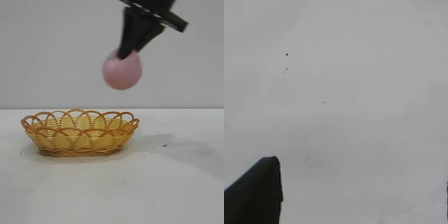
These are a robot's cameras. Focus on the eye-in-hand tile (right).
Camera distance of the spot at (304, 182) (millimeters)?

354

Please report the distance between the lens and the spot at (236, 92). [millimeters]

409

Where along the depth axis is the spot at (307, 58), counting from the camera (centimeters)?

41.9

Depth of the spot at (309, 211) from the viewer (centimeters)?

34.2

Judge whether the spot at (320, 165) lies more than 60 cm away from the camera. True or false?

False

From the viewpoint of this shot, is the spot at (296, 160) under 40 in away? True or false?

True

